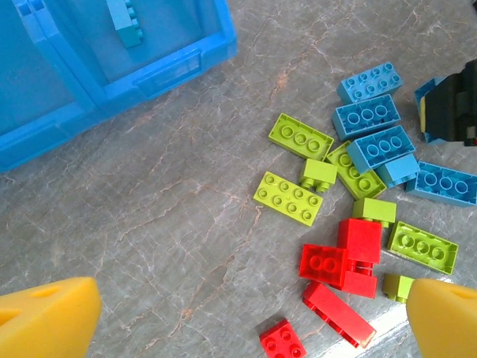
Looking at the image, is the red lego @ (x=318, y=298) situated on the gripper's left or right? right
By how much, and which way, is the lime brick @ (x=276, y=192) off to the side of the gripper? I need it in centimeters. 2.4 centimeters to the right
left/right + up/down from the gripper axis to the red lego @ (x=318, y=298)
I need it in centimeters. 5.9 centimeters to the right / 14.7 centimeters down
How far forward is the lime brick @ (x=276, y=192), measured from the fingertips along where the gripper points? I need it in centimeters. 20.5 centimeters
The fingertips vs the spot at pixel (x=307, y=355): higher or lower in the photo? higher
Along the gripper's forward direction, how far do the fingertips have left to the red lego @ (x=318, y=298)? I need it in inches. 5.3 inches
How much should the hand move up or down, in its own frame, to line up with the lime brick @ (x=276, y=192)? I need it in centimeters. 7.8 centimeters down
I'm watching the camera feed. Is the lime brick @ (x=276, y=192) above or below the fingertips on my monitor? above
